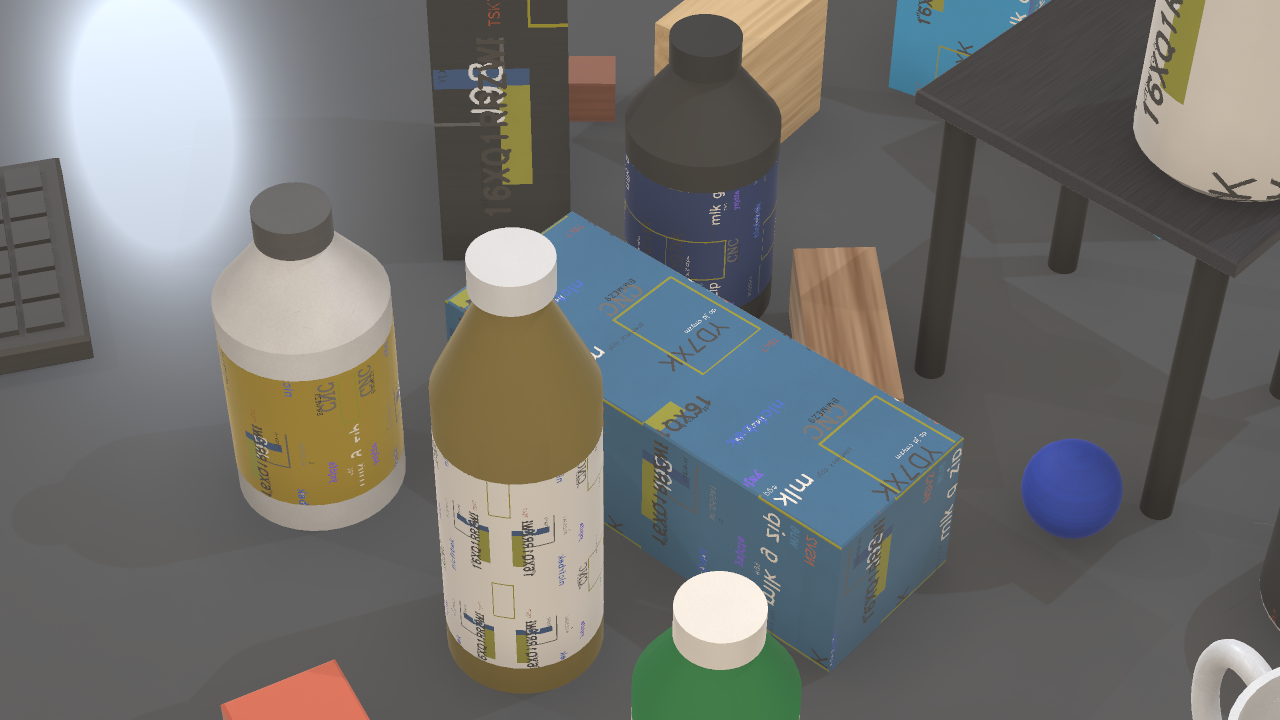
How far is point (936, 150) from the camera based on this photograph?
111.0 cm

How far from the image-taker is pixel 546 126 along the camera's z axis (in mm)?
997

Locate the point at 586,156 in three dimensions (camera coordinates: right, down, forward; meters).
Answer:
(-0.025, -0.097, 1.104)

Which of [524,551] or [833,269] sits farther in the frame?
[833,269]

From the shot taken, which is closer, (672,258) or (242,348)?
(242,348)

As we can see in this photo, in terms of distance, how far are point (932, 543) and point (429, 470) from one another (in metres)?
0.209

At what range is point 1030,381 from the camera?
99.4cm

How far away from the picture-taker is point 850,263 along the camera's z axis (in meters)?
0.993

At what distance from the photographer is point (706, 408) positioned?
878mm

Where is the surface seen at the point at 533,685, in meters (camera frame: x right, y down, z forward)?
(-0.040, 0.122, 0.866)

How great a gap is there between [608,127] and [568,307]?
222 millimetres

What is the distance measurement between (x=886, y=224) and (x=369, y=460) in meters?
0.289

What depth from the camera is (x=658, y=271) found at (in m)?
0.936

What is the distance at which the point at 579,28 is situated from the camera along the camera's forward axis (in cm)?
118.0

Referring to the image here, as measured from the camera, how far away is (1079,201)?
3.333 feet

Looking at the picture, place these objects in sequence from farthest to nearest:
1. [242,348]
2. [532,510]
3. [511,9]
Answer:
[511,9] → [242,348] → [532,510]

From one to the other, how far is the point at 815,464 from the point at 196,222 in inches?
13.99

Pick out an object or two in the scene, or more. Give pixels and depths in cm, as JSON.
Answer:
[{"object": "bottle", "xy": [705, 165], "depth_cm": 94.5}, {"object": "ball", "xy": [1072, 488], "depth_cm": 90.1}]
